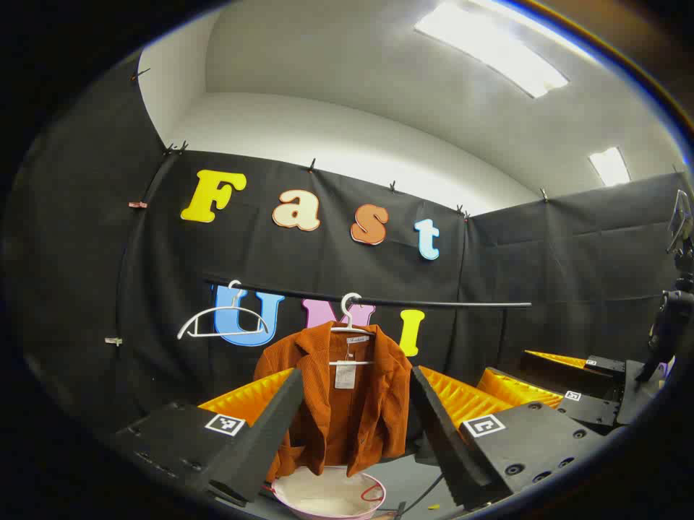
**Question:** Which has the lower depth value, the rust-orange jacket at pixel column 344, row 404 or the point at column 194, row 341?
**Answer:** The rust-orange jacket at pixel column 344, row 404

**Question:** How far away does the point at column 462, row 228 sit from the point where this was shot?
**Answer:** About 1.420 meters

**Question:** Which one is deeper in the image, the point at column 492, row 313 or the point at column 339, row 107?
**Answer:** The point at column 339, row 107

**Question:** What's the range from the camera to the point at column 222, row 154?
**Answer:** About 1.135 meters

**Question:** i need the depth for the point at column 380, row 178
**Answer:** About 1.391 meters

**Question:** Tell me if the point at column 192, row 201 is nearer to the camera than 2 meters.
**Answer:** Yes

